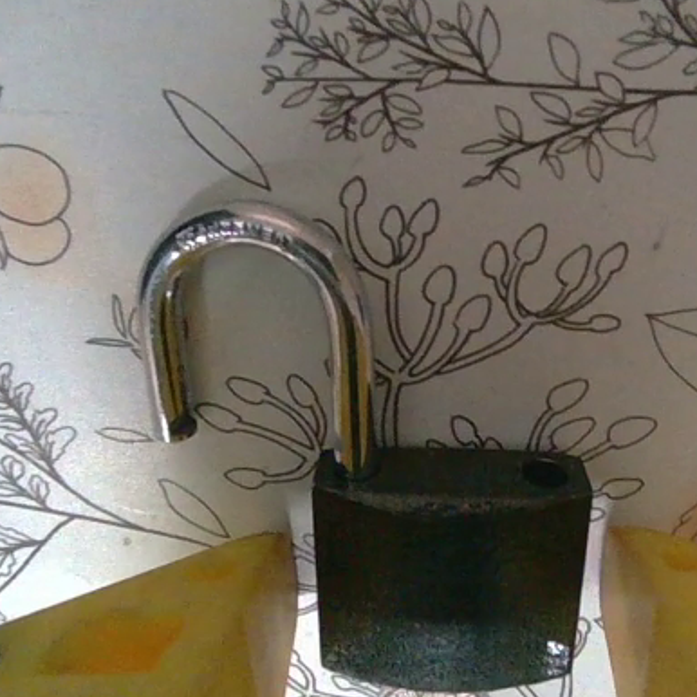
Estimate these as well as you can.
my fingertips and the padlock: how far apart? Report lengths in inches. The fingertips are 0.6 inches from the padlock.
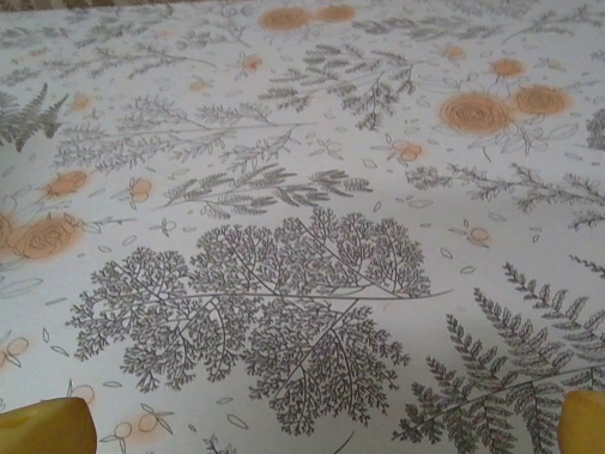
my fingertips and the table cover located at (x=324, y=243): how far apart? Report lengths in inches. The fingertips are 5.1 inches from the table cover located at (x=324, y=243).
